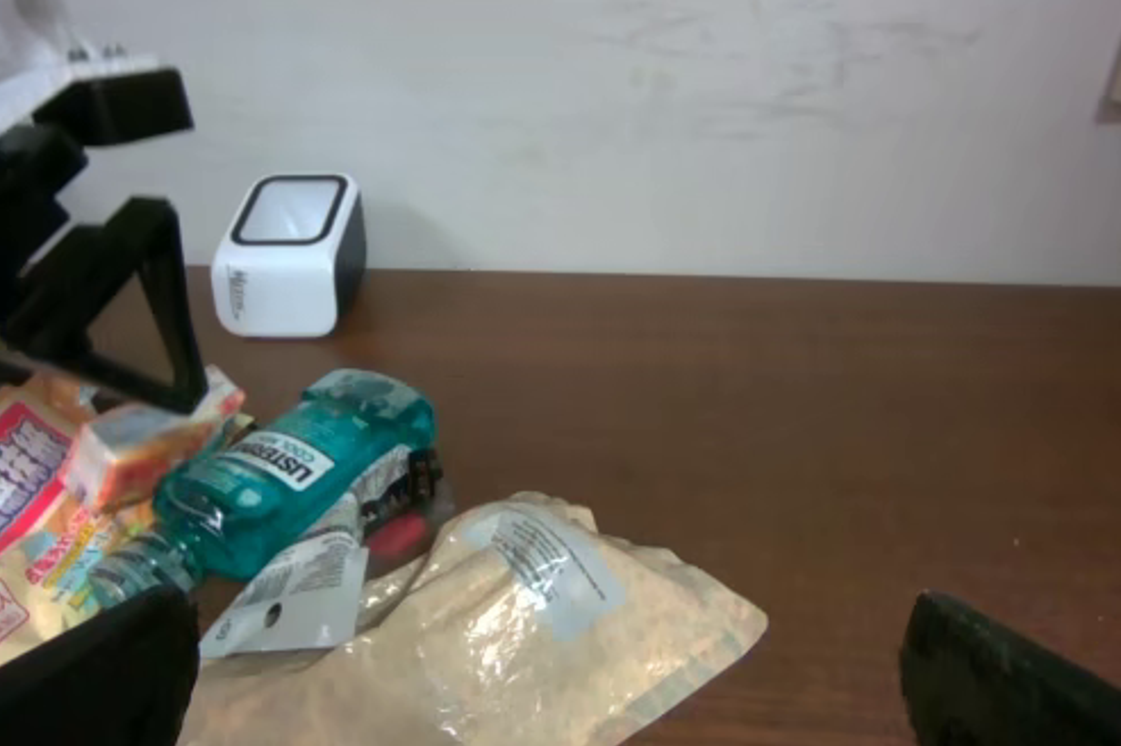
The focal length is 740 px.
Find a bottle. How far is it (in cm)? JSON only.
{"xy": [242, 499], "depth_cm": 32.3}
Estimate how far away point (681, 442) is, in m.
0.418
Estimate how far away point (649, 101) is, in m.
0.553
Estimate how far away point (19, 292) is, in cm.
22.0
